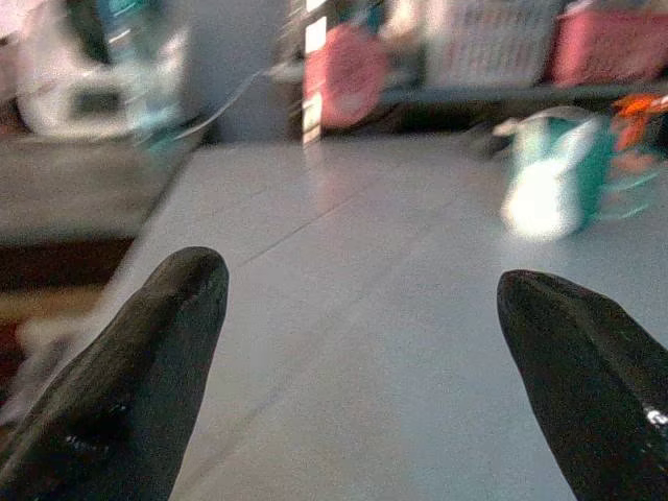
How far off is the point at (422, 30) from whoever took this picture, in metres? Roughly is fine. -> Roughly 0.76 metres.
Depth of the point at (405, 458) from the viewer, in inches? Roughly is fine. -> Roughly 7 inches.
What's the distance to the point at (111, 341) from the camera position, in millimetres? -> Roughly 65 millimetres.
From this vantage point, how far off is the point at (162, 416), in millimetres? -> Roughly 67 millimetres.
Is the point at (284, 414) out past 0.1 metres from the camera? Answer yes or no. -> Yes.
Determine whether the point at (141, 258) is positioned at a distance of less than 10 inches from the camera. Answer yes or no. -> No.
